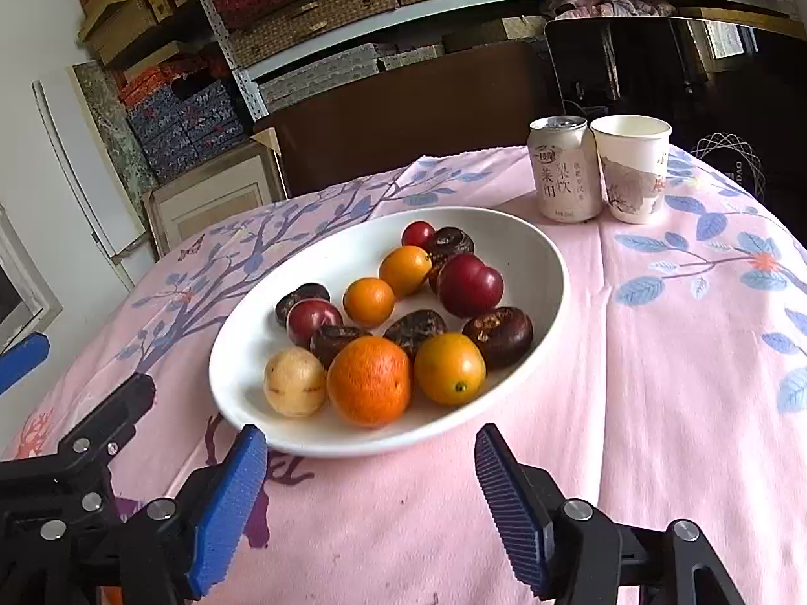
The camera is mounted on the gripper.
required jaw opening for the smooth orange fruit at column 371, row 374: 45 mm
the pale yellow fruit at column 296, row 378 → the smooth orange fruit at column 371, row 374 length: 51 mm
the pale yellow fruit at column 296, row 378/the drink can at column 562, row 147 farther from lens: The drink can
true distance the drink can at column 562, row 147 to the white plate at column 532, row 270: 121 mm
